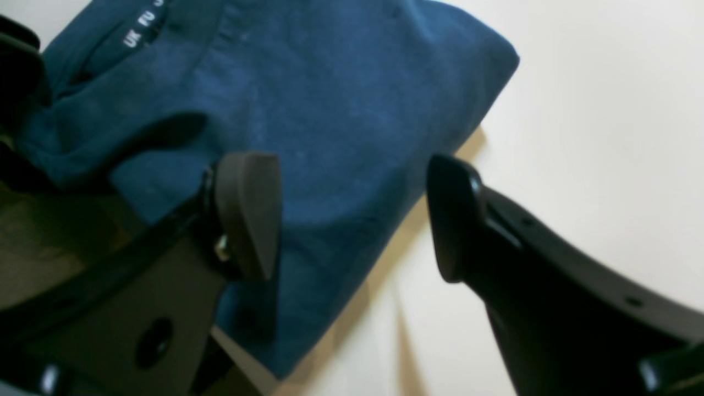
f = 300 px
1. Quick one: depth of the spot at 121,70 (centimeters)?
13.5 cm
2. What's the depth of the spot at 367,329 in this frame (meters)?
0.163 m
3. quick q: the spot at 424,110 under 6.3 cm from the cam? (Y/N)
N
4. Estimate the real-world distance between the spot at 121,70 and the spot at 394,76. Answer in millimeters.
123 mm
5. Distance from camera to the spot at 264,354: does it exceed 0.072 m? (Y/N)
Y
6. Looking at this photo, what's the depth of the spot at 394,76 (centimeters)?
13.5 cm
